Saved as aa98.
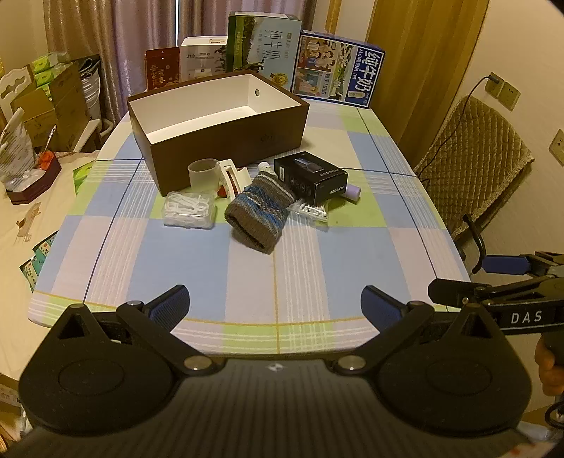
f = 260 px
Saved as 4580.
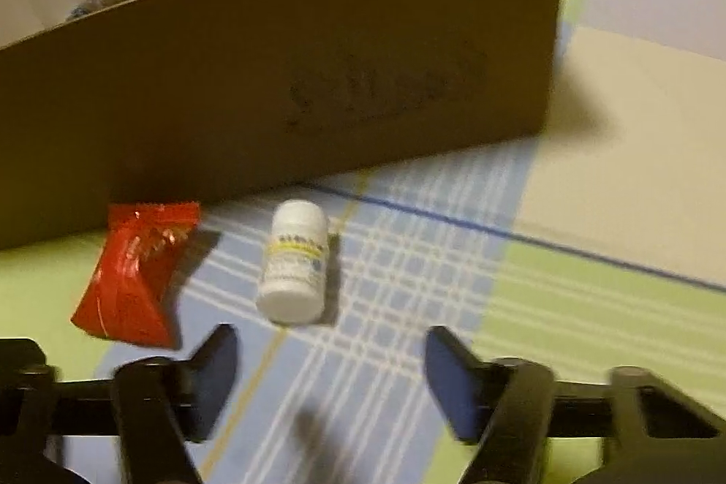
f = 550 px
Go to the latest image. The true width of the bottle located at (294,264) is 0.026 m.
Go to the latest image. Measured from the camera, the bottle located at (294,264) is 0.214 m away.
